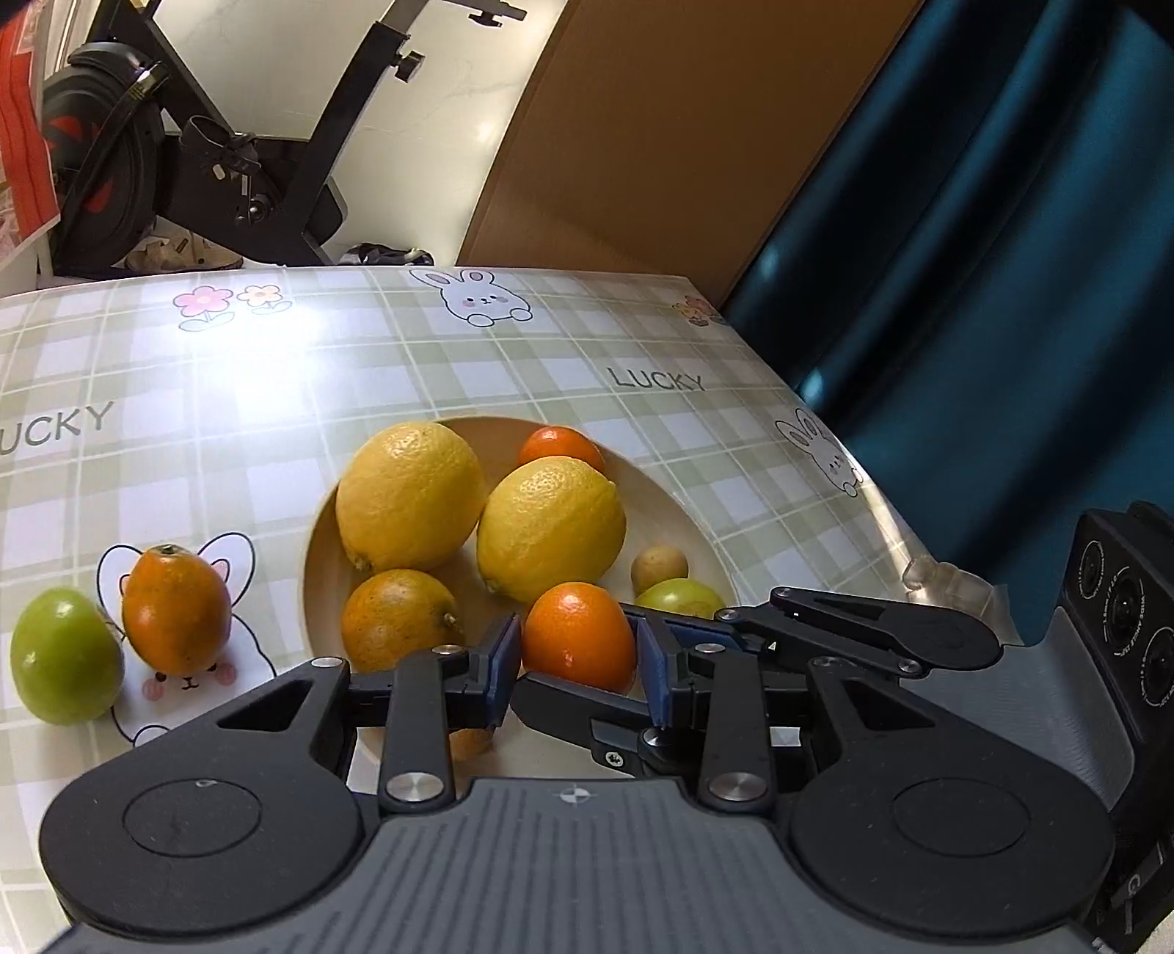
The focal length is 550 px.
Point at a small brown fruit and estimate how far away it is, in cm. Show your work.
Location: (661, 566)
Endpoints: (630, 578), (684, 555)
Size in pixels = √((684 − 630)² + (578 − 555)²) = 59 px
Physical size ≈ 2.8 cm
Depth = focal length × physical size ÷ size in pixels = 550 × 2.8 ÷ 59 = 26.1 cm
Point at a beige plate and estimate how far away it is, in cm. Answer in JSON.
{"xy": [662, 516], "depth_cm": 28.1}
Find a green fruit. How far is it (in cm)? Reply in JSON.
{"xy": [679, 596], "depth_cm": 21.7}
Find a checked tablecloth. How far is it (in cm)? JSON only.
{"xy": [514, 353], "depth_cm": 35.4}
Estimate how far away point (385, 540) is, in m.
0.18
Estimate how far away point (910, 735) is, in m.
0.06
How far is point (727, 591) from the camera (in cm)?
25.7
